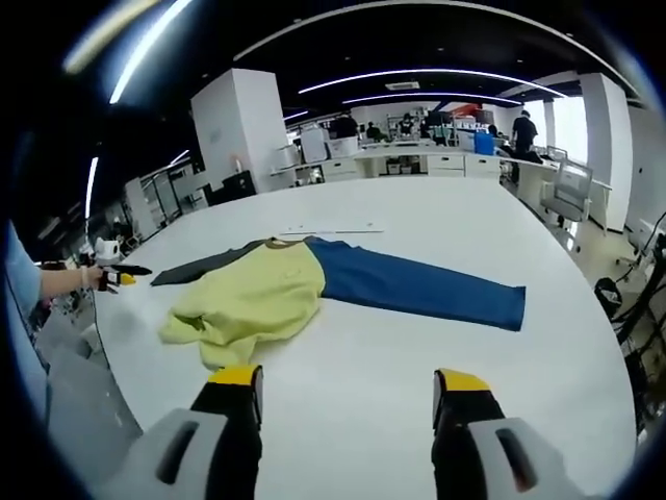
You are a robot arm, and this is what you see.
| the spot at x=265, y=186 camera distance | 2.74 meters |
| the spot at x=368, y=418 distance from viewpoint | 0.17 meters |
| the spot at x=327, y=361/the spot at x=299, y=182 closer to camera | the spot at x=327, y=361 |
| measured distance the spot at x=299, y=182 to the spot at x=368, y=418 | 3.22 meters |
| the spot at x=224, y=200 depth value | 2.63 meters |
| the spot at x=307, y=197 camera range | 0.91 meters |
